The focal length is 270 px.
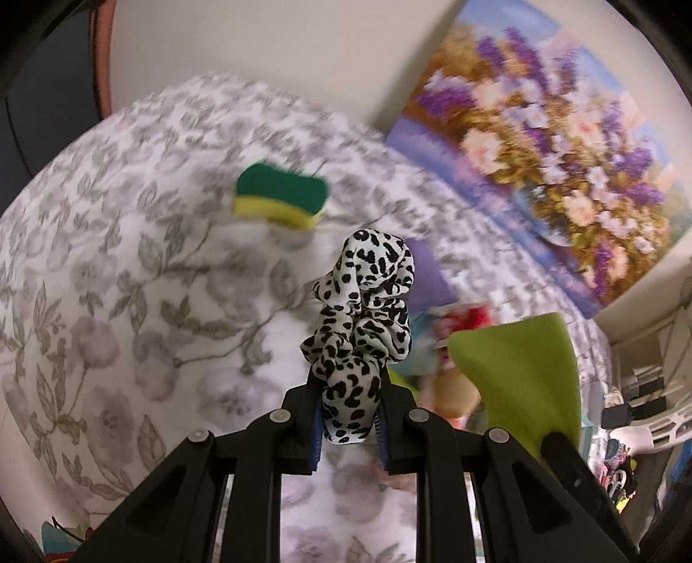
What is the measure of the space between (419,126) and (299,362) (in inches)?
15.97

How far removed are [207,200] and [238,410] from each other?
22.4 cm

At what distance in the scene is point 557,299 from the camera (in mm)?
397

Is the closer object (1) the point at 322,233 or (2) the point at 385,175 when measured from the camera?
(1) the point at 322,233

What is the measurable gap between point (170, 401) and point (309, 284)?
167 millimetres

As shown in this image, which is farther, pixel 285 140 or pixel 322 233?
pixel 285 140

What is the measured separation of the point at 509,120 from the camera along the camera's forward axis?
0.287 m

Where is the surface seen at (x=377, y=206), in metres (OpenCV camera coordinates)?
(0.043, -0.119, 0.332)

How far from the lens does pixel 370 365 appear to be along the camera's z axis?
0.096 m

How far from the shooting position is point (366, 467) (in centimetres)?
19.6

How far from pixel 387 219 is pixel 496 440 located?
301 mm

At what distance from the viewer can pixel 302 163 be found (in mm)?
328

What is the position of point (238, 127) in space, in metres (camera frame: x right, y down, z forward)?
(-0.167, -0.268, 0.331)

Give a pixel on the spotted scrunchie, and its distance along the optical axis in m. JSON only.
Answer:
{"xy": [361, 321], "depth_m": 0.115}

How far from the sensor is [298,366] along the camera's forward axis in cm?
21.9

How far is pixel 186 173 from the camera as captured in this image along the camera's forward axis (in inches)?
10.49

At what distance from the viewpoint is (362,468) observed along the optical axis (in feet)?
0.638
